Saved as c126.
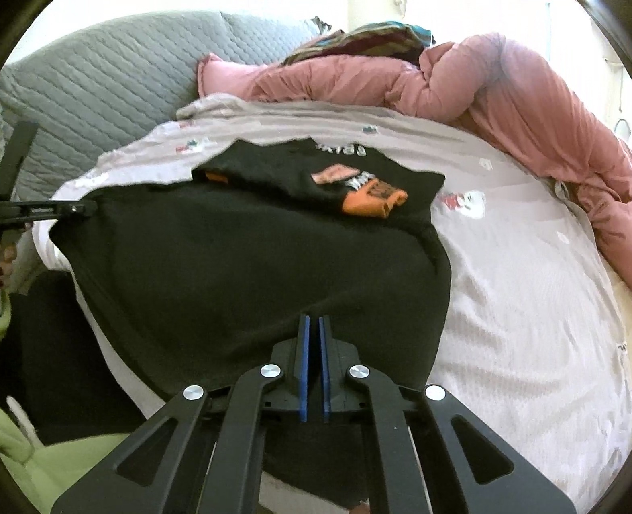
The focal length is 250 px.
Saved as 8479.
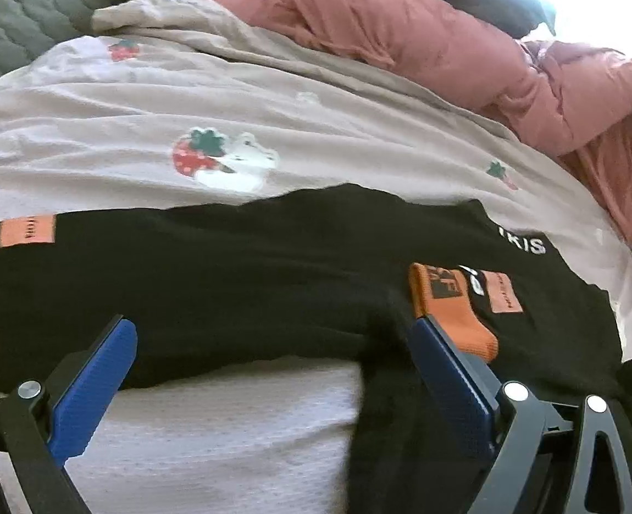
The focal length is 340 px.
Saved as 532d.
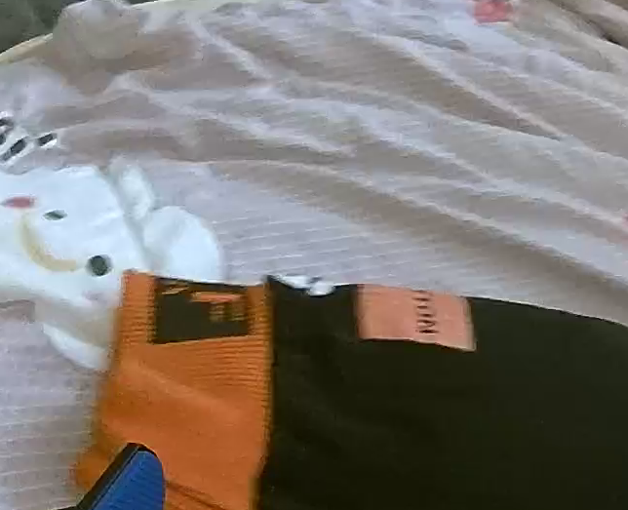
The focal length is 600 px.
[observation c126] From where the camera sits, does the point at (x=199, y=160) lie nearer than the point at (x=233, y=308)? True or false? False.
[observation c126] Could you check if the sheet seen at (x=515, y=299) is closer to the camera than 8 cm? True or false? False.
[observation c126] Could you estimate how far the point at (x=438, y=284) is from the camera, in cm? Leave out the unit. 19.4
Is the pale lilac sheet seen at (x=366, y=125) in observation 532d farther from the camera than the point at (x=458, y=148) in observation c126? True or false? False.
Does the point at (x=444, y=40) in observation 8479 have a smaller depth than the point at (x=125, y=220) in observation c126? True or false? False.
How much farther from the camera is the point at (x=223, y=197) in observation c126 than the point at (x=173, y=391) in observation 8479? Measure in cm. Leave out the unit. 16.0
